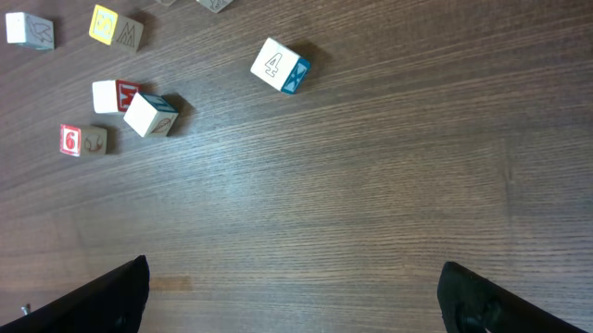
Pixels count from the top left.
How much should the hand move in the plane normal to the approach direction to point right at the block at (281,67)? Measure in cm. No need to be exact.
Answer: Move the gripper 1 centimeter left and 4 centimeters up.
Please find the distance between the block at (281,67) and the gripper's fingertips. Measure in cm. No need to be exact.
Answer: Estimated at 17 centimeters.
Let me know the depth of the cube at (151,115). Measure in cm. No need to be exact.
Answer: It's 27 centimeters away.
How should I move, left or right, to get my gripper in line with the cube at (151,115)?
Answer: left
